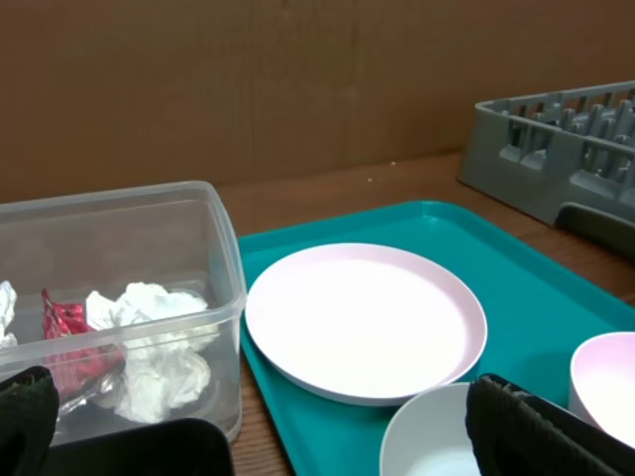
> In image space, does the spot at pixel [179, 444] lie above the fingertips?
Nope.
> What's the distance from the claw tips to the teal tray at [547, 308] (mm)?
Approximately 362 mm.
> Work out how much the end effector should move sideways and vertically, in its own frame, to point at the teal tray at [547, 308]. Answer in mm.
Right: 241 mm; down: 141 mm.
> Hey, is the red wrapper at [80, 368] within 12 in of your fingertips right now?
Yep.
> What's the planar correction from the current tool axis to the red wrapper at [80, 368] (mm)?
Left: 96 mm; down: 87 mm.
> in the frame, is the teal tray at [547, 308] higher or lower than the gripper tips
Higher.
